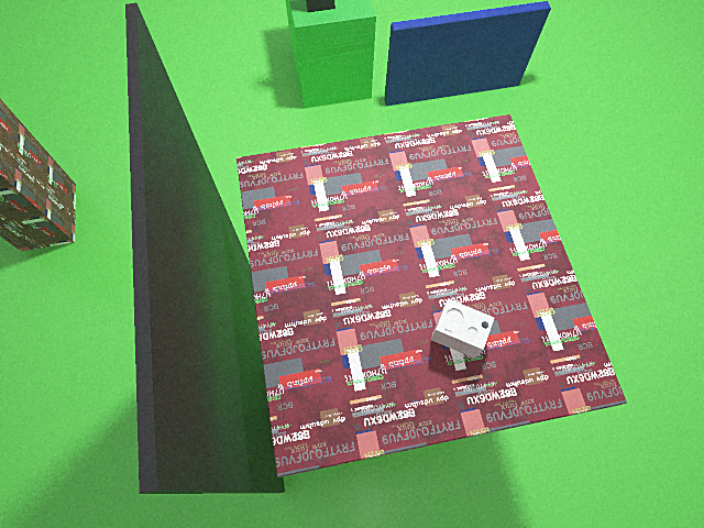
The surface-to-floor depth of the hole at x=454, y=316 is 0.5 cm.
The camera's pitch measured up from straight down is 24°.
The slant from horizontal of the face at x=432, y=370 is 0°.
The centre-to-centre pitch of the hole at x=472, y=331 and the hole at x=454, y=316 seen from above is 4.7 cm.
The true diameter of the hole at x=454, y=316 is 3.7 cm.
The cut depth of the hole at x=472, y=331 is 0.5 cm.
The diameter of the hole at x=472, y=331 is 2.1 cm.
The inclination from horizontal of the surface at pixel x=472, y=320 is 1°.
